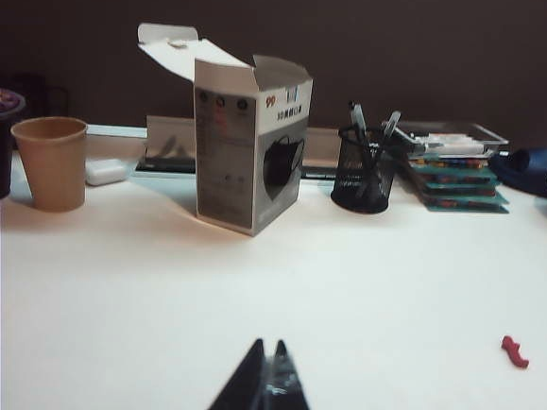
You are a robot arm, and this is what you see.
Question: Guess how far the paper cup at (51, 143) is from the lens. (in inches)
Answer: 17.8

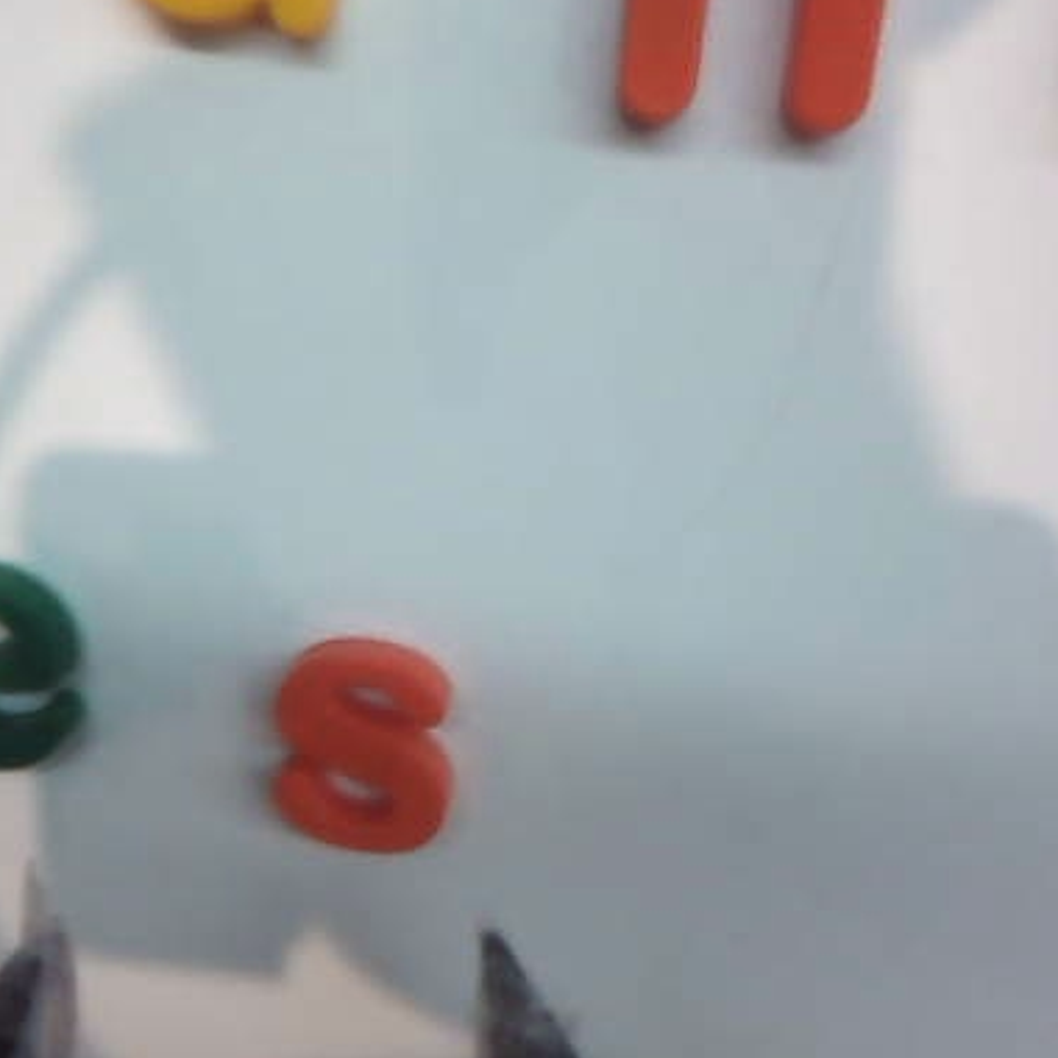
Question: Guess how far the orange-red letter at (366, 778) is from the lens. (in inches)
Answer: 5.5

